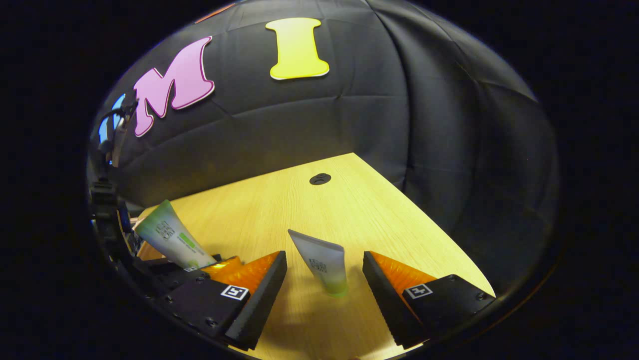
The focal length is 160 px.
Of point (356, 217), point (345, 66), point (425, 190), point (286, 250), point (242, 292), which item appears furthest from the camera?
point (425, 190)

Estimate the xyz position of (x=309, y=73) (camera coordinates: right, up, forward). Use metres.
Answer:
(-0.030, 0.345, 0.340)

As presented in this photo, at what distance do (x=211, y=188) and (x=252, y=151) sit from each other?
0.24 m

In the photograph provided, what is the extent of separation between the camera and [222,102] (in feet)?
1.05

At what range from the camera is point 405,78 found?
1.301 ft

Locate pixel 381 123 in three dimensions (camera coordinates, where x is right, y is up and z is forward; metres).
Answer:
(0.206, 0.236, 0.478)

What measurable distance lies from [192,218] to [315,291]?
40.4 cm

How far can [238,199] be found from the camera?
1.270ft

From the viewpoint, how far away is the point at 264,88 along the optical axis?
33.4 centimetres

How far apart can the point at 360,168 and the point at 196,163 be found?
507 millimetres

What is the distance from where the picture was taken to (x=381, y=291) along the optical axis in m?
0.08

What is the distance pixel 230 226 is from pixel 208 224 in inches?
3.22

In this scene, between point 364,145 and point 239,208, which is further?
point 364,145

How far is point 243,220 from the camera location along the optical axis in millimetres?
302

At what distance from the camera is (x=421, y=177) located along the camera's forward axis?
54.1 centimetres

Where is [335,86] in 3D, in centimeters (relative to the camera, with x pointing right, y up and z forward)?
(4.5, 32.2, 38.0)

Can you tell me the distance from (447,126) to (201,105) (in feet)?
2.45

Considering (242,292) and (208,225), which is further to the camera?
(208,225)

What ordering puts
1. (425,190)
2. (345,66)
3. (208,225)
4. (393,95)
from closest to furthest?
(208,225) → (345,66) → (393,95) → (425,190)

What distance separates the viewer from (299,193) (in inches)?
14.13

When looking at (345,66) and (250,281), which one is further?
(345,66)

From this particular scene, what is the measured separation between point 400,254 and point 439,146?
474 millimetres

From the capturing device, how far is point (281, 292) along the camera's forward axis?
5.81 inches
